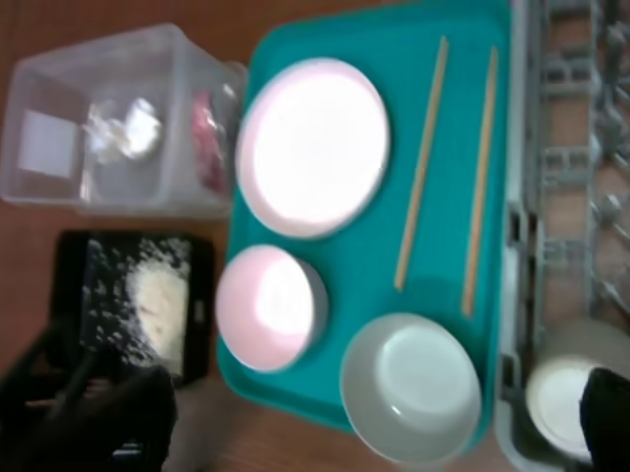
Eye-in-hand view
Q: What's the along-axis gap between the gripper tips and the bowl located at 271,306 in centimetres?
A: 31.3
Q: How far must the jaws travel forward to reach the level of the small cup located at 588,345 in centimetres?
A: 13.2
Q: Should you shift left or right to be lined up with the small white plate located at 311,152?
A: left
Q: hmm, the small cup located at 588,345... left of my hand or right?
A: right
Q: how much to nudge the hand left or right for the bowl located at 271,306
(in centimetres) Count left as positive.
A: 11.6
Q: How far must I push the gripper forward so the fingertips line up with the small white plate located at 311,152 in centimetres?
A: 37.7
